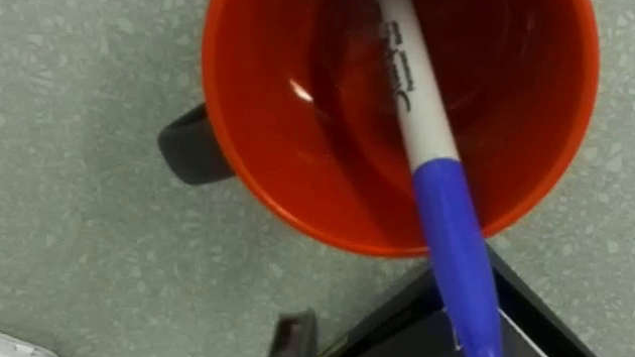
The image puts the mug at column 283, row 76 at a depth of 9 inches.
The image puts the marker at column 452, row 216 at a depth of 7 inches.
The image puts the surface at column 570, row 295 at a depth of 11 inches.
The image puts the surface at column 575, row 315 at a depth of 11 inches.
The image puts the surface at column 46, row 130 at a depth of 11 inches.
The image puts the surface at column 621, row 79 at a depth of 9 inches.
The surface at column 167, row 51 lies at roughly 10 inches from the camera.
